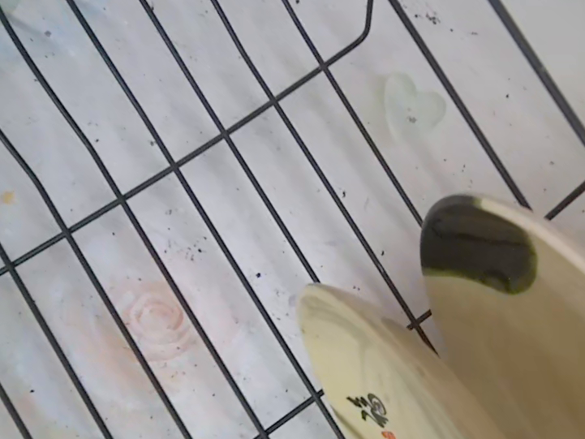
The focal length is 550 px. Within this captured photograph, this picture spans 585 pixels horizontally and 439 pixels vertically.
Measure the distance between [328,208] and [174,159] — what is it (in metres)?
0.074

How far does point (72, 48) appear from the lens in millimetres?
303

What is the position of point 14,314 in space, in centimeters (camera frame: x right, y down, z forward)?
(-12.1, 4.3, 27.2)

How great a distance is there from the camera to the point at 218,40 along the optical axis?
0.971 feet

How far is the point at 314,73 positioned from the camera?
0.941 feet

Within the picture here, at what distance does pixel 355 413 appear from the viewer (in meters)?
0.222

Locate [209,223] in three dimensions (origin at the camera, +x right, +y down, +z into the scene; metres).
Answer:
(-0.036, 0.004, 0.268)

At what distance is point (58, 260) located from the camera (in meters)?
0.276

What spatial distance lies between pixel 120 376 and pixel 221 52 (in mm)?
152

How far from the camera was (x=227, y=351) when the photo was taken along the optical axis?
0.256 m

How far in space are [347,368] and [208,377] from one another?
3.10 inches

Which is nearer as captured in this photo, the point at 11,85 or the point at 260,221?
the point at 260,221

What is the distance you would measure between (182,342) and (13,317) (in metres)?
0.075

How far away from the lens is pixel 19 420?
0.260 meters

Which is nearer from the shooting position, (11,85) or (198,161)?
(198,161)

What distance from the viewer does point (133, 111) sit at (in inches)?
11.44

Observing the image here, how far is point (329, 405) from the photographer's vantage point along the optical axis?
24.4 centimetres

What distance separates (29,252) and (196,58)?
11.4 centimetres

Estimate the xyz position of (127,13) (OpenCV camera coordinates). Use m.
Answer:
(-0.074, -0.089, 0.305)

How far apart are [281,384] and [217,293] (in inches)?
1.94
